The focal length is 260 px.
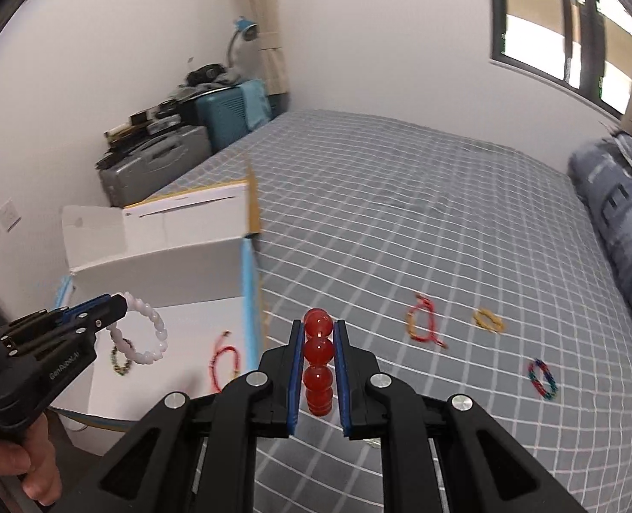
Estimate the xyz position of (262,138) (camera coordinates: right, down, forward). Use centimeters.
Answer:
(-22.6, -49.4, 101.3)

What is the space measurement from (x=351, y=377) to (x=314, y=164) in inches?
32.59

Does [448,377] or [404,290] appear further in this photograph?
[404,290]

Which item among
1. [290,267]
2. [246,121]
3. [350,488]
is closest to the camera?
[350,488]

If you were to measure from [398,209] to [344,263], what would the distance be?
0.822 feet

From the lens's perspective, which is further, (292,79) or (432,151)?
(292,79)

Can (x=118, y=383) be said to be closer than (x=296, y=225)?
Yes

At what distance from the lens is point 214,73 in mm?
915

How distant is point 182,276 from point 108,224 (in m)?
0.285

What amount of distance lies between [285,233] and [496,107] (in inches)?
40.14

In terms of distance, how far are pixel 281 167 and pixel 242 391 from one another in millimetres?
827

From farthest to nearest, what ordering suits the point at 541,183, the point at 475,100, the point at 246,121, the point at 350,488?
the point at 246,121 > the point at 475,100 > the point at 541,183 > the point at 350,488

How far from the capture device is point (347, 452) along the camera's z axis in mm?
244

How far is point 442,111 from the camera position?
924 mm

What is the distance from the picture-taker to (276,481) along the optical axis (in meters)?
0.215

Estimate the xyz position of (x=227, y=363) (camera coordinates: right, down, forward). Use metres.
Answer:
(-0.124, 0.149, 0.334)

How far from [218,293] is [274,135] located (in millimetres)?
840

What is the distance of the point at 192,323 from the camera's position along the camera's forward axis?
38.2 cm

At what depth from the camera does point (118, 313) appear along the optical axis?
16.0 centimetres

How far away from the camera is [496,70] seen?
0.675 m

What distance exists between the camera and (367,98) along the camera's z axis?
105.5 cm

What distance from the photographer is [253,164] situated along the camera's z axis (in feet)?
2.792

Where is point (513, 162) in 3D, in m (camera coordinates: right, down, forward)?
(0.780, -0.383, 0.785)
